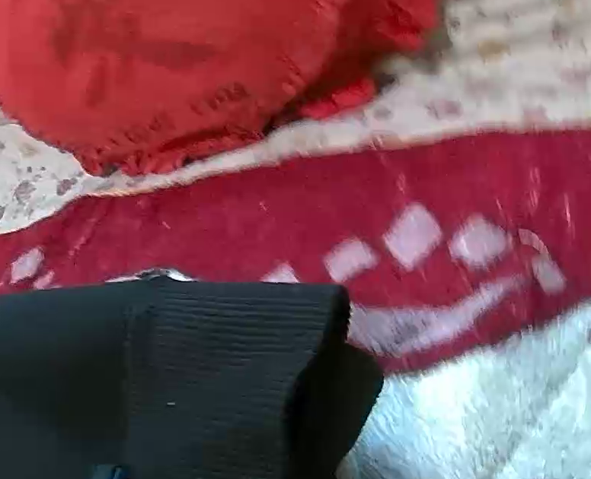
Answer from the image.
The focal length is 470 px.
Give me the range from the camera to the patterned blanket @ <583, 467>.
Around 0.100m.

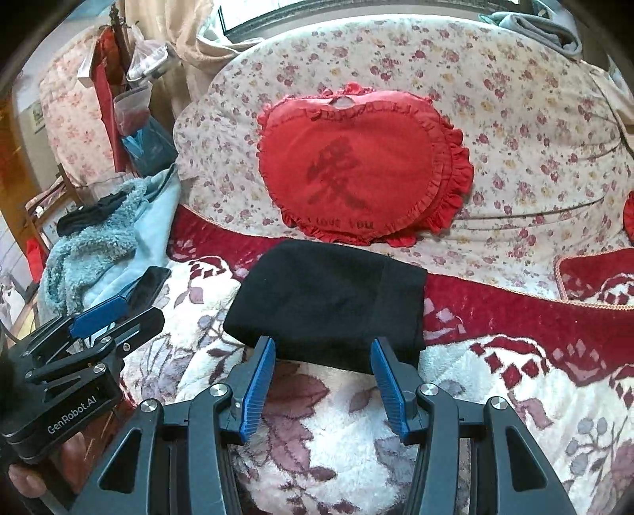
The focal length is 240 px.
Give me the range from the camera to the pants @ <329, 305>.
Around 0.253m.

